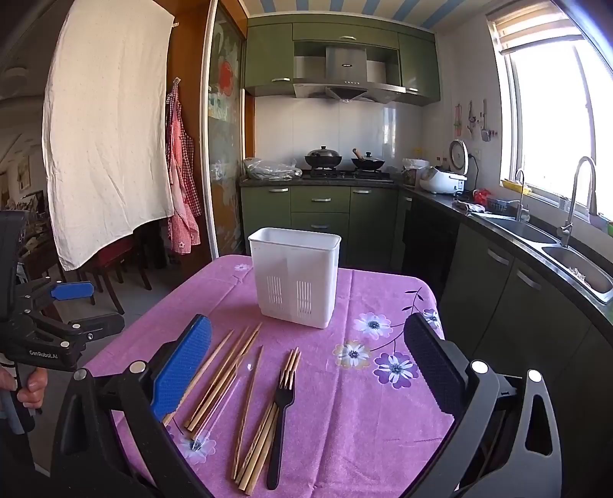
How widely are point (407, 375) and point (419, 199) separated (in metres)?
1.318

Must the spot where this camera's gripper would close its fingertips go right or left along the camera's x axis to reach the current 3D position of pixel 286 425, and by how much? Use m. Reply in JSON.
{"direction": "left", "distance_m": 0.023}

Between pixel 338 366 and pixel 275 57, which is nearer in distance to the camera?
pixel 338 366

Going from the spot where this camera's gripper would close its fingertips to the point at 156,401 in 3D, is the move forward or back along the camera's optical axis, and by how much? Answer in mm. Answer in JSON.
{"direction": "back", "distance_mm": 70}

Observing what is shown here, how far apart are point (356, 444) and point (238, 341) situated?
25.0cm

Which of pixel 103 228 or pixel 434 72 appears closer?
pixel 103 228

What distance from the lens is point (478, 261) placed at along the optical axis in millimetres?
794

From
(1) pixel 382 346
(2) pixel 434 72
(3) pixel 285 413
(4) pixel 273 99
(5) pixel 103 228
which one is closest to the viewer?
(3) pixel 285 413

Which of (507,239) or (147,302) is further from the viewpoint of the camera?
(147,302)

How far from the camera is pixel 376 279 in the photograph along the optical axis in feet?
1.832

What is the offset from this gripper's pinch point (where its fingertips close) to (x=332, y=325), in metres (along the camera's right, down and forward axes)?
(0.049, 0.096, 0.283)

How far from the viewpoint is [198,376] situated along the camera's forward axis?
29.4 centimetres

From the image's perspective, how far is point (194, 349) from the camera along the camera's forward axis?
9.3 cm

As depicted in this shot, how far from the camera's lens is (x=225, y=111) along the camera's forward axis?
139.4 cm

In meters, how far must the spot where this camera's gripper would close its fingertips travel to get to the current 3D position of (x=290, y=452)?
0.206

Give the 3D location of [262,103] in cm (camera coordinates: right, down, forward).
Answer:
(-41.3, -147.2, 197.3)

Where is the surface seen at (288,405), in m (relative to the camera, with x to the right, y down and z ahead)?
(-0.021, 0.197, 0.258)

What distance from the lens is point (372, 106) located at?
6.425 ft

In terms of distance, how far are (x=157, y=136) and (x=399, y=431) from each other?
1.544 meters

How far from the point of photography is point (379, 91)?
1.582m

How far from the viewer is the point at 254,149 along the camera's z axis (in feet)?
7.064

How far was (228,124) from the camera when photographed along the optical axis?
1479 mm

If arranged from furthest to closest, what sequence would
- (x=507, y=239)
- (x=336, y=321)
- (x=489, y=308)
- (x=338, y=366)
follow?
(x=489, y=308) > (x=507, y=239) > (x=336, y=321) > (x=338, y=366)

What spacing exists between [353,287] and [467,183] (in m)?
1.544

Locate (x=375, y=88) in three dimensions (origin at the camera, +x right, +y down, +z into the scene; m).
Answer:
(0.570, -1.318, 1.496)

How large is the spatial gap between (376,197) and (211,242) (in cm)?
126.8

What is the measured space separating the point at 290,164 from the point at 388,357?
1918 mm
